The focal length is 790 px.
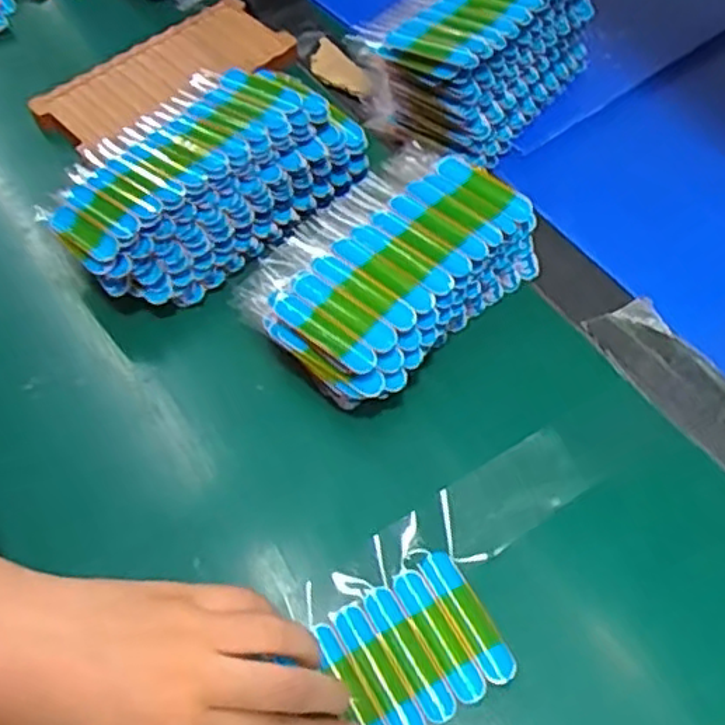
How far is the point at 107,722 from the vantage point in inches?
11.53

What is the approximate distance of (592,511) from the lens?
0.380 m

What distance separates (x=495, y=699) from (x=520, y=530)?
0.075 meters

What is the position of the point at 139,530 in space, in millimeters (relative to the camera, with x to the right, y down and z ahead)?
(-122, 92, 434)

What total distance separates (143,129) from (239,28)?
6.17 inches

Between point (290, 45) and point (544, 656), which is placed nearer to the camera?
point (544, 656)

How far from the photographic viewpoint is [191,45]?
558 millimetres

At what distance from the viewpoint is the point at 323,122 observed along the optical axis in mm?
462

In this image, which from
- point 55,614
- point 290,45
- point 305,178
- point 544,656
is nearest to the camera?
point 55,614

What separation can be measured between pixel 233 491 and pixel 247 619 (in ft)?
0.400

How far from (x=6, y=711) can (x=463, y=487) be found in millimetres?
215

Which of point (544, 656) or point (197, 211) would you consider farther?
point (197, 211)

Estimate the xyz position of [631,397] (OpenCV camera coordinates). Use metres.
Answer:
(0.143, 0.019, 0.420)

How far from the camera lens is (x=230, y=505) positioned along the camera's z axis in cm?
43.6

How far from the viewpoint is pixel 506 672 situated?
34.8 centimetres

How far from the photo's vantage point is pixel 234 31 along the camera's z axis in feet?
1.866

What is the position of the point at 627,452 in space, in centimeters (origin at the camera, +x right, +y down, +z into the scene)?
(13.3, 4.5, 39.6)

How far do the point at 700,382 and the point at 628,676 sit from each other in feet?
0.551

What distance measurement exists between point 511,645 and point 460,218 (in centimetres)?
22.4

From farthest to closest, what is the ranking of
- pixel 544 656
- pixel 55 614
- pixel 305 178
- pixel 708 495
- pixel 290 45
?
1. pixel 290 45
2. pixel 305 178
3. pixel 708 495
4. pixel 544 656
5. pixel 55 614

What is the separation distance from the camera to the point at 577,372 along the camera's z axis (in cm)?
41.6

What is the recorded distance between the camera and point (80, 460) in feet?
1.426
